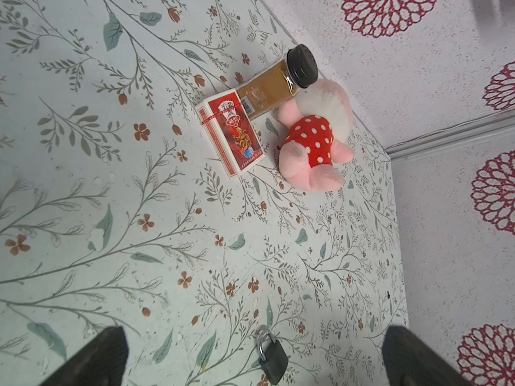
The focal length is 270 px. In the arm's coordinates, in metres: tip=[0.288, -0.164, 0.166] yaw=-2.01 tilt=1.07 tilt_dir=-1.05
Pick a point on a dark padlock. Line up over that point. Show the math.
Dark padlock: at (274, 361)
Going straight down, the gripper lands at: (90, 315)
Error right in the image ≈ 0.191 m
Error up in the image ≈ -0.056 m
Image right, in the arm's axes = (cos(yaw), sin(yaw)) = (cos(-2.01), sin(-2.01)) = (-0.425, -0.905)
Image up, in the arm's axes = (-sin(yaw), cos(yaw)) = (0.905, -0.425)
Move = error right × image right + error up × image up = 0.191 × (-0.425, -0.905) + (-0.056) × (0.905, -0.425) = (-0.132, -0.149) m
Target = tip + move = (0.288, -0.164) + (-0.132, -0.149) = (0.156, -0.313) m
Length of the move = √((-0.132)² + (-0.149)²) = 0.199 m
Lined up to begin with (within 0.02 m)? 0.199 ≥ 0.02, so no
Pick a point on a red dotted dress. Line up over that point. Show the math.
Red dotted dress: at (310, 132)
Going straight down, the gripper lands at: (90, 315)
Error right in the image ≈ 0.223 m
Error up in the image ≈ 0.207 m
Image right, in the arm's axes = (cos(yaw), sin(yaw)) = (cos(-2.01), sin(-2.01)) = (-0.425, -0.905)
Image up, in the arm's axes = (-sin(yaw), cos(yaw)) = (0.905, -0.425)
Move = error right × image right + error up × image up = 0.223 × (-0.425, -0.905) + 0.207 × (0.905, -0.425) = (0.093, -0.290) m
Target = tip + move = (0.288, -0.164) + (0.093, -0.290) = (0.381, -0.454) m
Length of the move = √(0.093² + (-0.290)²) = 0.305 m
Lined up to begin with (within 0.02 m)? 0.305 ≥ 0.02, so no
